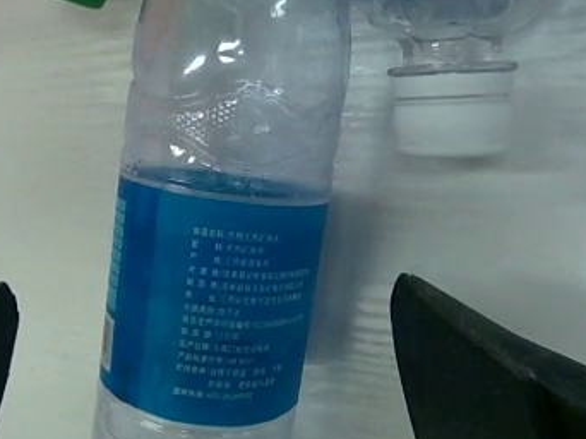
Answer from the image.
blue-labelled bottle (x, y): column 223, row 237
